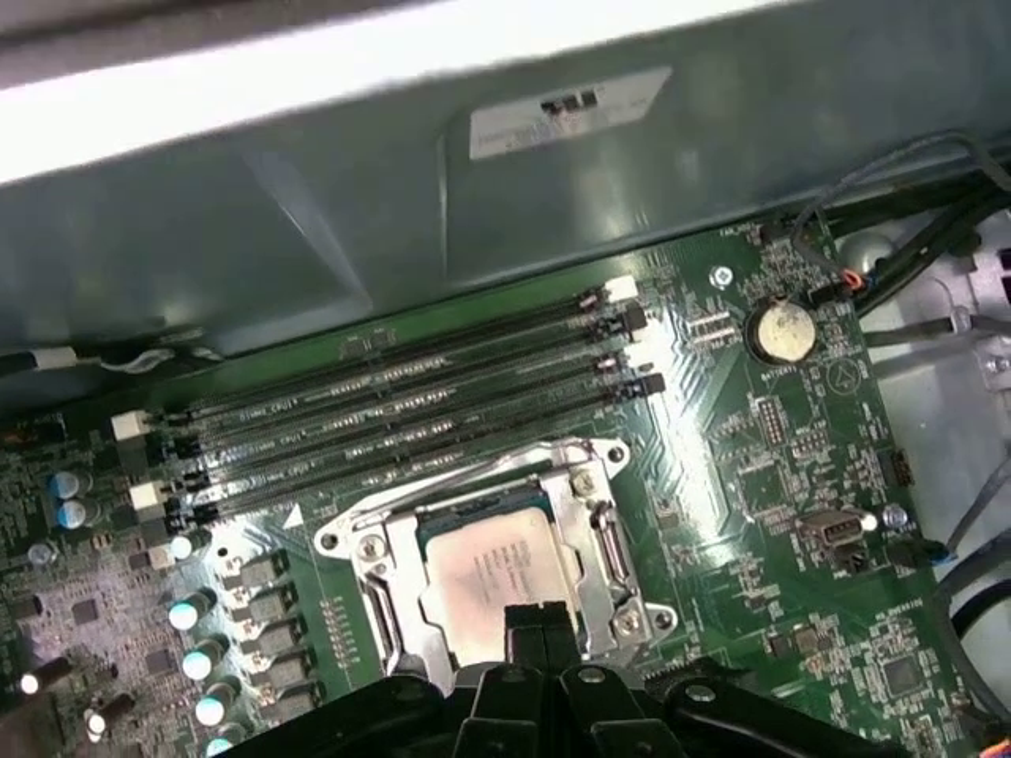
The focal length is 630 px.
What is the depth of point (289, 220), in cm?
10.6
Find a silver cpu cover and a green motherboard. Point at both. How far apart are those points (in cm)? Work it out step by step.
Silver cpu cover: at (447, 548), depth ≈ 18.9 cm
Green motherboard: at (735, 386), depth ≈ 20.9 cm
Gap across the image ≈ 10.6 cm
Depth gap = 20.9 - 18.9 = 2.0 cm
Total distance = sqrt(gap across the image^2 + depth gap^2) = sqrt(10.6^2 + 2.0^2) = 10.8 cm
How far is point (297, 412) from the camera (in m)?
0.19
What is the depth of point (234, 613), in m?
0.19
